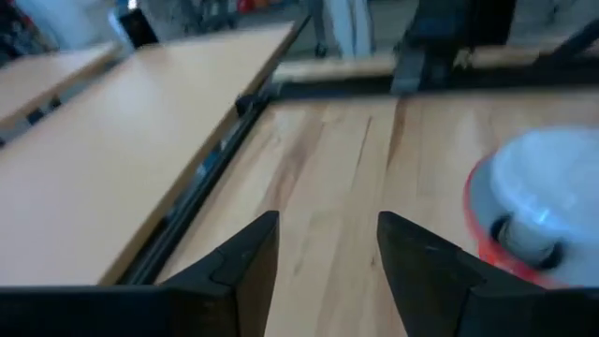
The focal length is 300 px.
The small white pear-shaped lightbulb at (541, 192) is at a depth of 0.196 m.
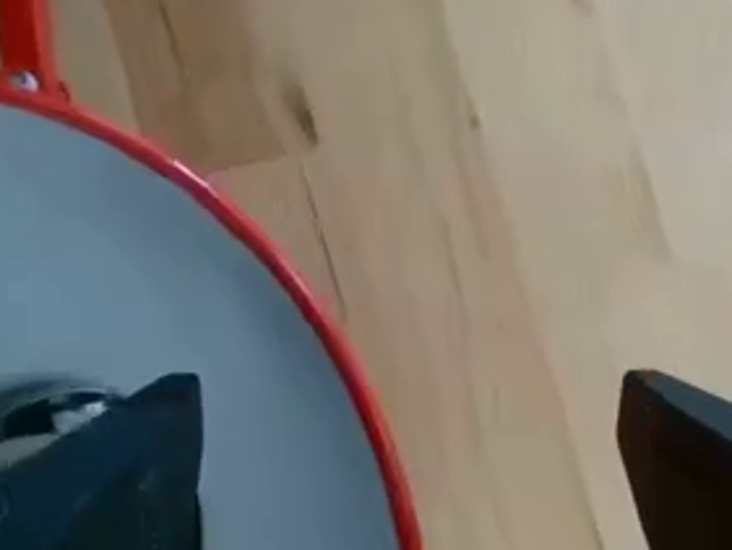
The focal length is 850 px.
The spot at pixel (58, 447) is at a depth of 0.082 m.
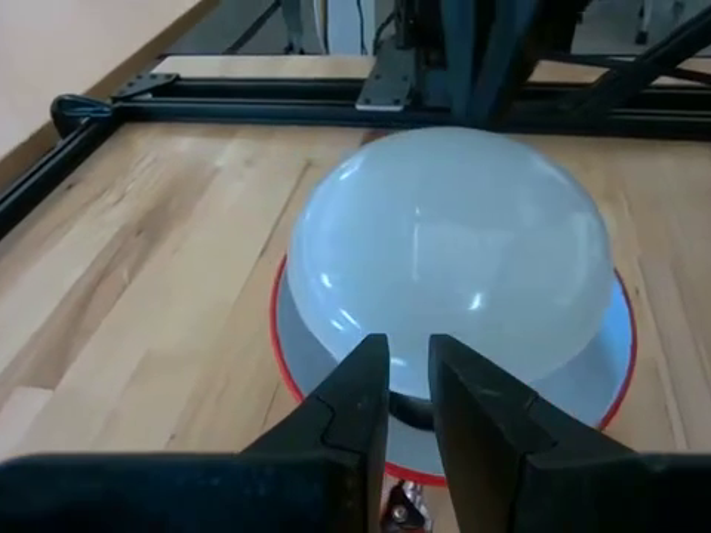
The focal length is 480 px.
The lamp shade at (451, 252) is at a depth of 0.137 m.
